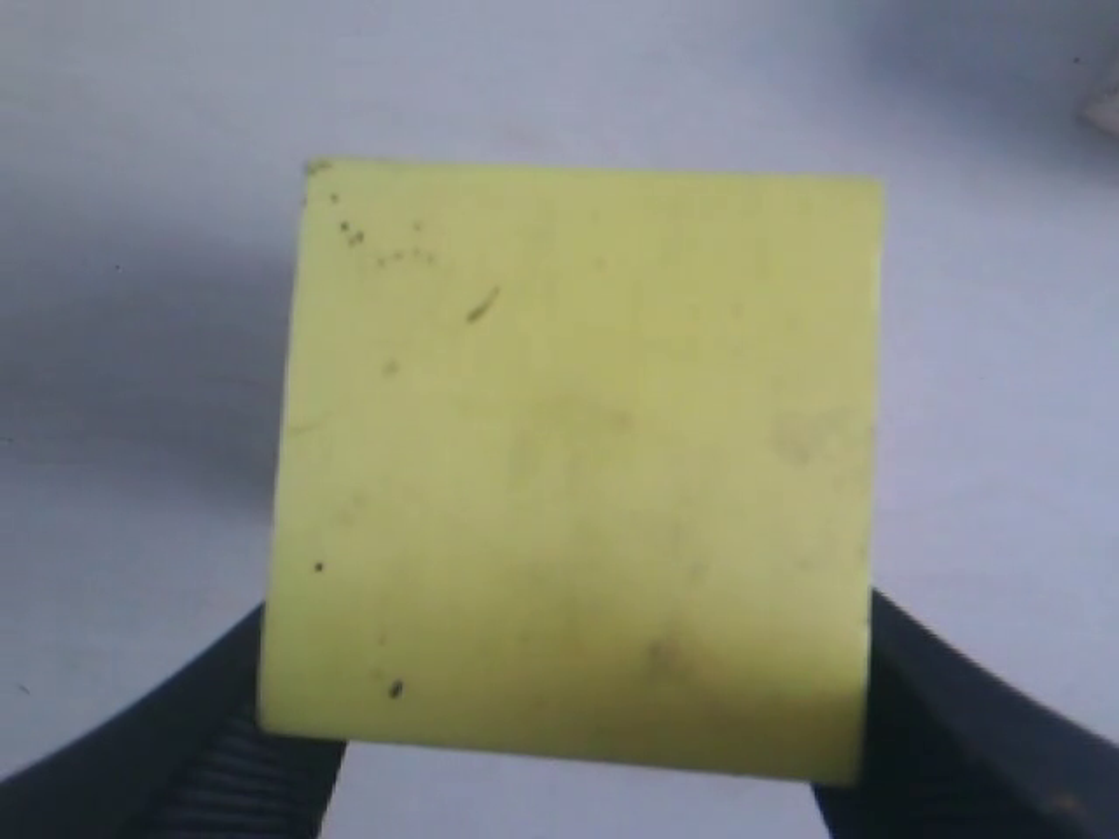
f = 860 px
Would you mind estimating how wide the yellow cube seen at x=570, y=465 is? In centimeters, please. Format: JSON
Answer:
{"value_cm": 5.7}
How far back from the lens is the yellow cube seen at x=570, y=465? In centimeters, please. Format: JSON
Answer:
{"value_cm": 8.3}
